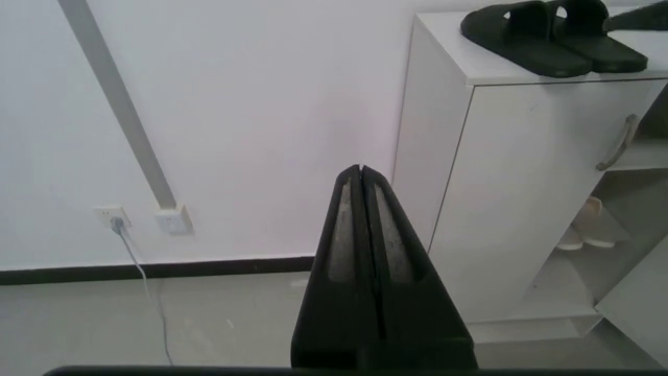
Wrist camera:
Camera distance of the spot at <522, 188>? 46.5 centimetres
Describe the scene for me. The view is of an indoor space with a plain white wall, a dark baseboard and a pale grey floor, with dark gripper fingers in the foreground. On the right is a white cabinet with a pair of dark slippers on top and lighter footwear on a shelf inside. On the left, a cord is plugged into a wall outlet beneath a grey strip running up the wall.
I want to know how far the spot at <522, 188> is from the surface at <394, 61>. 29.6 centimetres
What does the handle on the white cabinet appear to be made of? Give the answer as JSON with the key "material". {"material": "metal"}
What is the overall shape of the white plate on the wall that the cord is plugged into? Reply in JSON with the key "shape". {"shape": "rectangular"}
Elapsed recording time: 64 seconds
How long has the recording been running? 64 seconds
